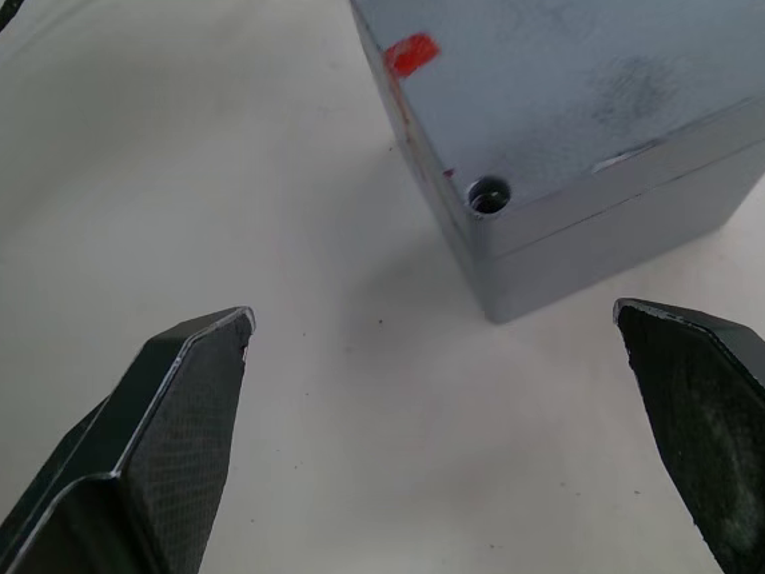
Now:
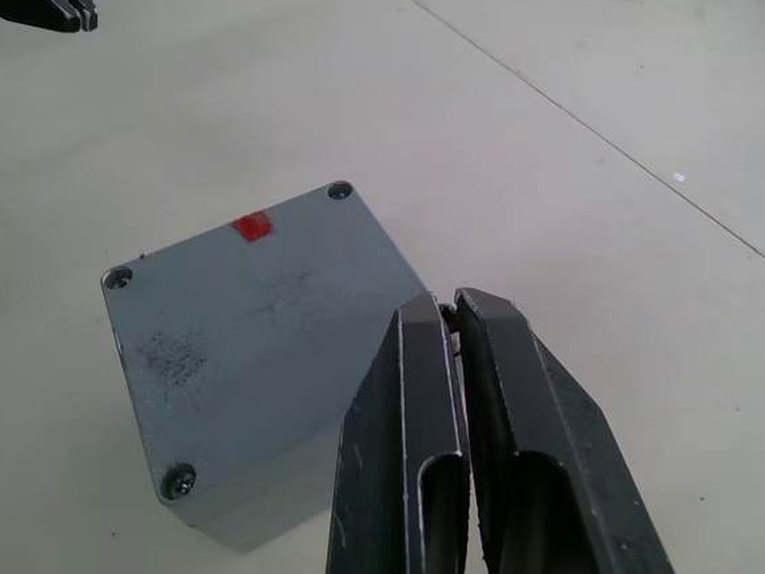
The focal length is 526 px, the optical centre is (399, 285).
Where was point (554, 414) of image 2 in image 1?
on the gripper
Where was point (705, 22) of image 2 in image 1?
out of view
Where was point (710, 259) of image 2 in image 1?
out of view
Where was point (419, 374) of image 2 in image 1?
on the gripper
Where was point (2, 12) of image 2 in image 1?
out of view
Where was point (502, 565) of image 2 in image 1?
on the gripper
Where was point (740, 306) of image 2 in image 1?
out of view
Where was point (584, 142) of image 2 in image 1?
out of view
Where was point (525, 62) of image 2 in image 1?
out of view
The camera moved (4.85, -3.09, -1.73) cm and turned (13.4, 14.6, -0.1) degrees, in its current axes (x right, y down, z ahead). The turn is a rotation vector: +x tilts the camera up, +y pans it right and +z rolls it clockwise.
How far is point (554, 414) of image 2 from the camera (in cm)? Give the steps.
In image 1: it moves with the camera, so can't triangulate
Depth ~ 6.5 cm
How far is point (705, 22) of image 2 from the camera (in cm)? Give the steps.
In image 1: out of view, so can't triangulate
Depth ~ 34.3 cm
